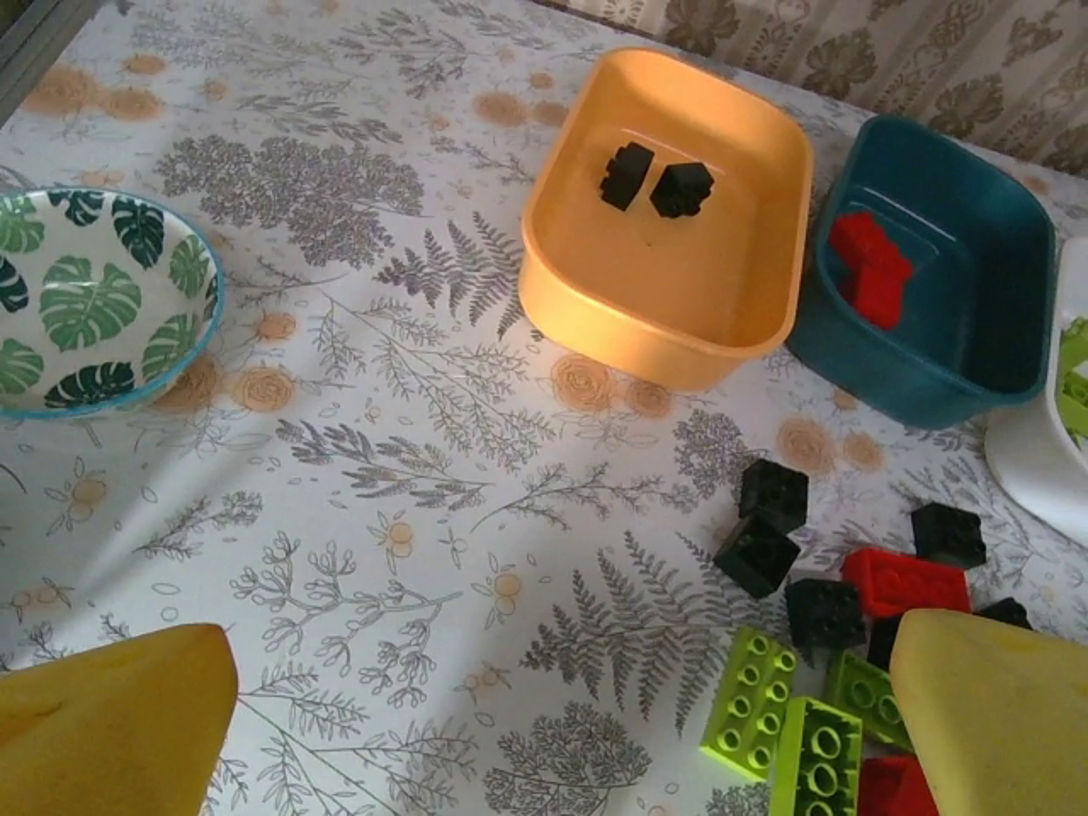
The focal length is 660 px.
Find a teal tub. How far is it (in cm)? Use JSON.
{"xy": [884, 383], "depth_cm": 41.2}
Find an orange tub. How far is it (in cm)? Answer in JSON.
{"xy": [629, 332], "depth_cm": 35.1}
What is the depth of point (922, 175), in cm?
53.1
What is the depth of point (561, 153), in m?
0.40
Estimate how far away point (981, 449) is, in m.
0.45
